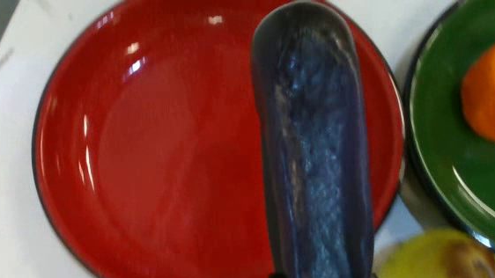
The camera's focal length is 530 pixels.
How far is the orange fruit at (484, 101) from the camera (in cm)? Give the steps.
Actual size ~ 5.4 cm
Opposite edges: (484, 53), (484, 136)
Size in pixels = 136 - 53 = 83 px
Distance from the camera = focal length * actual size / size in pixels = 530 * 5.4 / 83 = 34.5 cm
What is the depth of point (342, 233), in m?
0.16
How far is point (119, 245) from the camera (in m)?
0.36
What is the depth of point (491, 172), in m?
0.36
